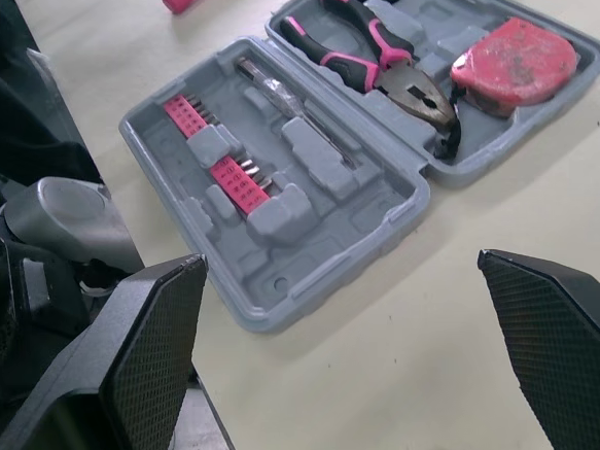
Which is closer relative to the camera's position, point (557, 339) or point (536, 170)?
point (557, 339)

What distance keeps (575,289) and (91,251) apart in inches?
16.49

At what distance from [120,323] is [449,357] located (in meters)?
0.163

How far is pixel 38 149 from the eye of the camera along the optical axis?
93.3cm

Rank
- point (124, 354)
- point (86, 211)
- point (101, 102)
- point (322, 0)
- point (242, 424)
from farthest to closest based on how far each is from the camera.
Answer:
point (86, 211) > point (101, 102) > point (322, 0) > point (242, 424) > point (124, 354)

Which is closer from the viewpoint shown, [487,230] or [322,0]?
[487,230]

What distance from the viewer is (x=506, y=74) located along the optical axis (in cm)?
22.5

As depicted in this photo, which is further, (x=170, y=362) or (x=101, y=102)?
(x=101, y=102)

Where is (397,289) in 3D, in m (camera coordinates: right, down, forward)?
(0.050, 0.033, 0.208)

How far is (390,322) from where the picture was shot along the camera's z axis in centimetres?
20.1

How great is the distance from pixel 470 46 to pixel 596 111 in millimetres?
81

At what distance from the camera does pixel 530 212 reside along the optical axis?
0.689ft

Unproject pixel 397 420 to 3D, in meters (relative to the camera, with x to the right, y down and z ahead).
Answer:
(0.044, 0.088, 0.181)

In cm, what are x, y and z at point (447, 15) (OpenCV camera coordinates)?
(10.1, -14.3, 27.6)

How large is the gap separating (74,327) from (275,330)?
0.640 feet

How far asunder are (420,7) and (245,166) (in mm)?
174

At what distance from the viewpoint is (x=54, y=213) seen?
0.379 m

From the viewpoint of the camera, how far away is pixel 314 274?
0.657ft

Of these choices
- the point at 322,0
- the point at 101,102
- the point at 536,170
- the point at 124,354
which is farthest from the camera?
the point at 101,102

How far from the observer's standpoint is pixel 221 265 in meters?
0.222

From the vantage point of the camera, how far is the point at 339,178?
22.8cm

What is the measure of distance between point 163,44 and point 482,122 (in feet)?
0.922

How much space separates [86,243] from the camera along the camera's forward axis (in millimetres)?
395
